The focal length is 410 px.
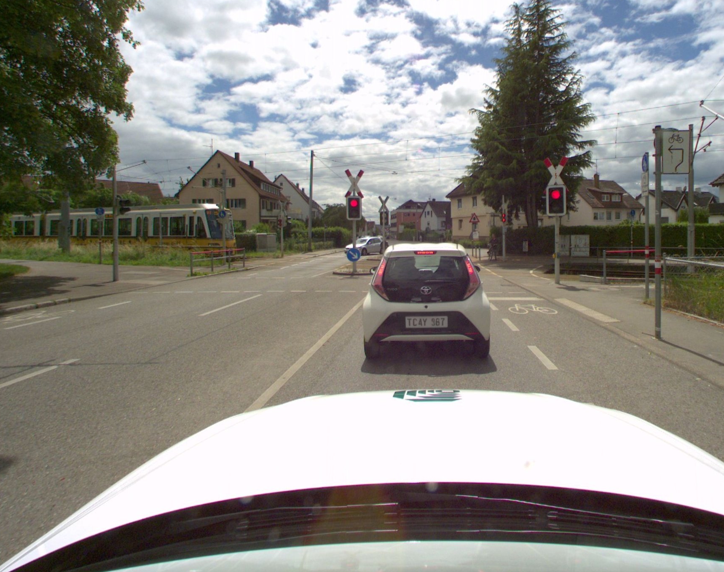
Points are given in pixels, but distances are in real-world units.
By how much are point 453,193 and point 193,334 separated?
52042 millimetres

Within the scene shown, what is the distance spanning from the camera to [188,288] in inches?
557

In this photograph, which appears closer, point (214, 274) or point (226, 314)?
point (226, 314)

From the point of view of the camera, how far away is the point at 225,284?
1462 cm

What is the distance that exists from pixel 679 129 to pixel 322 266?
18860mm

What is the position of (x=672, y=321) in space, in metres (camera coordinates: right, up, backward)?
(5.33, -0.64, -6.44)

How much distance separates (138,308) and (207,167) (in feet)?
166

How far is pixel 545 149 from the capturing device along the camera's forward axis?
23.2 m

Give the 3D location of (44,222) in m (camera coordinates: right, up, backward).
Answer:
(-24.87, 5.27, -36.27)

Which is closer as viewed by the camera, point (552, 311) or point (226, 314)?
point (552, 311)

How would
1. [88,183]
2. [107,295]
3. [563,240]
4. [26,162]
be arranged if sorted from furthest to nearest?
[563,240], [88,183], [107,295], [26,162]

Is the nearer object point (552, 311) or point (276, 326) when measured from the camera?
point (276, 326)

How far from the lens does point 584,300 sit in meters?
8.95

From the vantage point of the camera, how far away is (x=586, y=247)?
68.7 ft

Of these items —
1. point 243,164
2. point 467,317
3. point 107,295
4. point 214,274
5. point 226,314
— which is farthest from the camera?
point 243,164

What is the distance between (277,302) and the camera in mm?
10404

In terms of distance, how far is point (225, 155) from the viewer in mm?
57582

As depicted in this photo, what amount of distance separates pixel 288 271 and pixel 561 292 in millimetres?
12576

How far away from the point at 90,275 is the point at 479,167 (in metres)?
21.2

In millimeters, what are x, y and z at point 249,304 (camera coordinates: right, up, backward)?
(-2532, -380, -10165)

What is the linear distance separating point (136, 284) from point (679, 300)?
51.2 ft

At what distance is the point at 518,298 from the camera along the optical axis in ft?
32.8

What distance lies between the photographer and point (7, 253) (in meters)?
30.2
